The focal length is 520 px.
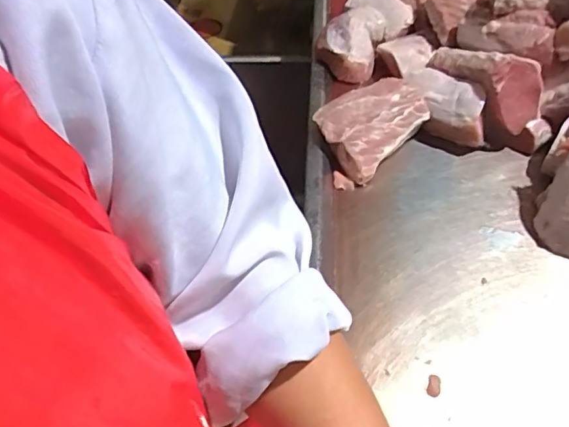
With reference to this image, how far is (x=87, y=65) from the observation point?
21.4cm

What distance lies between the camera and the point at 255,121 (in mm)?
334

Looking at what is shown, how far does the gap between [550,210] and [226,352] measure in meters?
0.58

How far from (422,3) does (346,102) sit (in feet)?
0.95

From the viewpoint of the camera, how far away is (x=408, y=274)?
0.69 meters

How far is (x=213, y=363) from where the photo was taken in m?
0.32

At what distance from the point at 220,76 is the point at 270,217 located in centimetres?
10.0

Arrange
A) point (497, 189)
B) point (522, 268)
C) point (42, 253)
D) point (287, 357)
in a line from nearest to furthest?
point (42, 253), point (287, 357), point (522, 268), point (497, 189)

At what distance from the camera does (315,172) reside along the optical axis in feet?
2.58

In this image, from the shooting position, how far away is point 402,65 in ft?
3.04

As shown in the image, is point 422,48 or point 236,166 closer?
point 236,166

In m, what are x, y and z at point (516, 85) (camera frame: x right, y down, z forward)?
(0.354, -0.194, 0.782)

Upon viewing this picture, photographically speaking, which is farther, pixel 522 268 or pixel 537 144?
pixel 537 144

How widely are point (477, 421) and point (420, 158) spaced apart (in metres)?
0.43

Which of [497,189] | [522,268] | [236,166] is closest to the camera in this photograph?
[236,166]

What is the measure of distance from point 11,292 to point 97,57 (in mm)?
99

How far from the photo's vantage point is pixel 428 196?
2.575ft

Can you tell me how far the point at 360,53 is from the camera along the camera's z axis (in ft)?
3.16

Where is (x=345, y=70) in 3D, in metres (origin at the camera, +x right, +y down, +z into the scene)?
(0.113, -0.261, 0.958)

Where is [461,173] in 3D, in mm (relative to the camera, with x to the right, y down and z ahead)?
(282, -62, 811)

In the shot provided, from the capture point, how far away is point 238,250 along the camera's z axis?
0.33 metres

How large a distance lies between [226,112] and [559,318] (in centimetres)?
53.1
